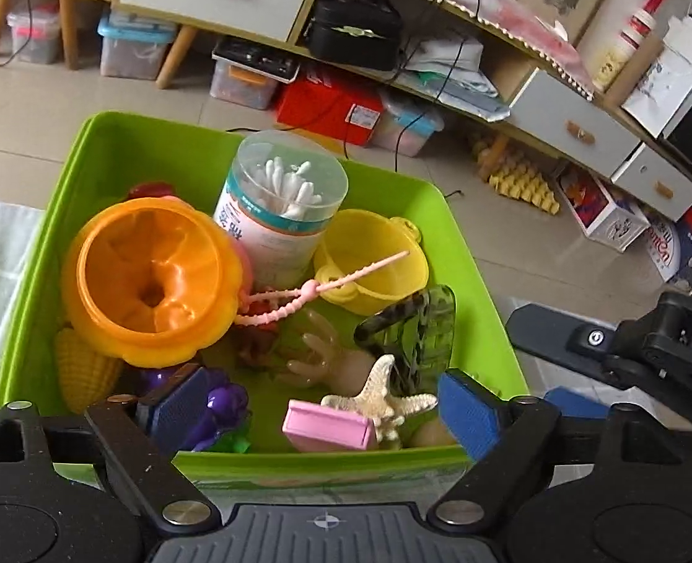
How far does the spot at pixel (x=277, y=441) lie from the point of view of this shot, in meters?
0.225 m
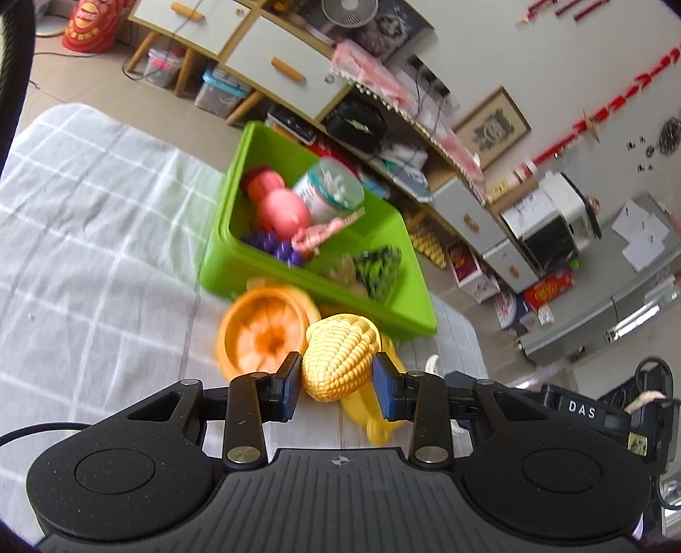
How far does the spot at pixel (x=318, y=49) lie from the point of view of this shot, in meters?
0.753 m
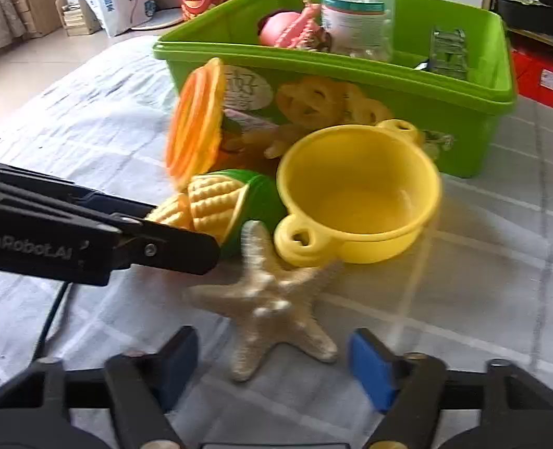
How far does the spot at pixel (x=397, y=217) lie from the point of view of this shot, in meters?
0.203 m
